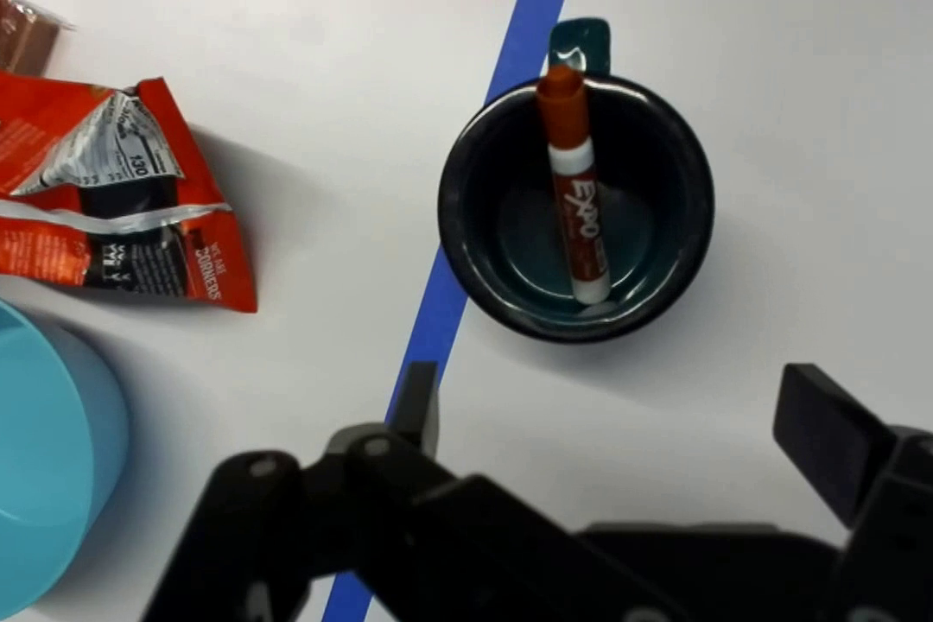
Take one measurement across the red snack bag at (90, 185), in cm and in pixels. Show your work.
Actual size ~ 10.0 cm
Opposite edges: (76, 286), (105, 87)
Size in pixels = sqrt((105 - 76)**2 + (286 - 87)**2) = 201 px
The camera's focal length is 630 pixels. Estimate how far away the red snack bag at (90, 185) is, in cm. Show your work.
Distance = focal length * actual size / size in pixels = 630 * 10.0 / 201 = 31.3 cm
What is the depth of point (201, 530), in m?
0.093
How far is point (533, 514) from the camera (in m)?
0.091
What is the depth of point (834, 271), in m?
0.315
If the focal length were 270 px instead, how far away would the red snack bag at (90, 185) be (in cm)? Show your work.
Distance = focal length * actual size / size in pixels = 270 * 10.0 / 201 = 13.4 cm
